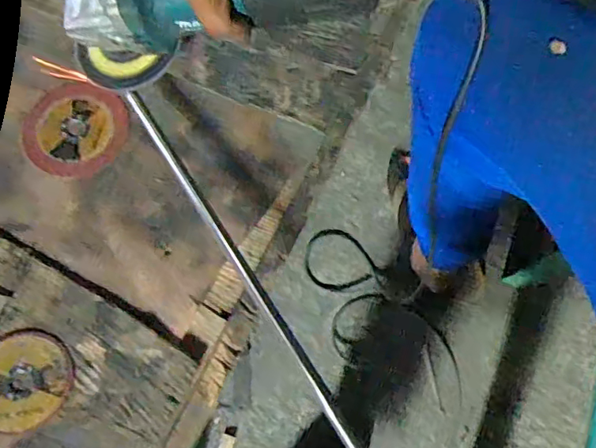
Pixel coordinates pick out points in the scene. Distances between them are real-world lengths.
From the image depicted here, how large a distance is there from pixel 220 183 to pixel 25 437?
0.793 ft

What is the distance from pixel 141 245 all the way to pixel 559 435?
645 millimetres

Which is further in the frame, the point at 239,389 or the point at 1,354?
the point at 239,389

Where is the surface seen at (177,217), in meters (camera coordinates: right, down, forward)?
(-0.101, -0.006, 0.469)

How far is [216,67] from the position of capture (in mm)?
517

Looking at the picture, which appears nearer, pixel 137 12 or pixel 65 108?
pixel 137 12

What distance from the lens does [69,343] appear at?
16.78 inches

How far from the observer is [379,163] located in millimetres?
898

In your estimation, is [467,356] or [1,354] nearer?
[1,354]

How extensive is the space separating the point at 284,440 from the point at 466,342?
0.30 meters

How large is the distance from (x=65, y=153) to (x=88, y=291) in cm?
12.8

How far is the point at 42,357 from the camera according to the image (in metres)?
0.42

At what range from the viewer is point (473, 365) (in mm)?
816

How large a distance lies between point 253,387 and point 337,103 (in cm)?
46.8

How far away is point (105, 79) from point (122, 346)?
0.22 metres

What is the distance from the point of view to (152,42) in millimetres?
415

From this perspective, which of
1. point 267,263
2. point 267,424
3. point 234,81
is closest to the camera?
point 267,263

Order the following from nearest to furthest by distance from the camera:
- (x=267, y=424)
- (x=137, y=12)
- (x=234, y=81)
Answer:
(x=137, y=12) → (x=234, y=81) → (x=267, y=424)

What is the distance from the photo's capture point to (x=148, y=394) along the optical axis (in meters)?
0.42

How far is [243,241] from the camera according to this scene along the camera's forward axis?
1.543 ft

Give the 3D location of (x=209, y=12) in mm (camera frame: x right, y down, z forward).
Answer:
(-59, -141, 373)

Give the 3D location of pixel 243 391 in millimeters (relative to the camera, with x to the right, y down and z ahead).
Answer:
(-77, 239, 798)

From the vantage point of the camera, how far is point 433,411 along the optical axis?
795 mm
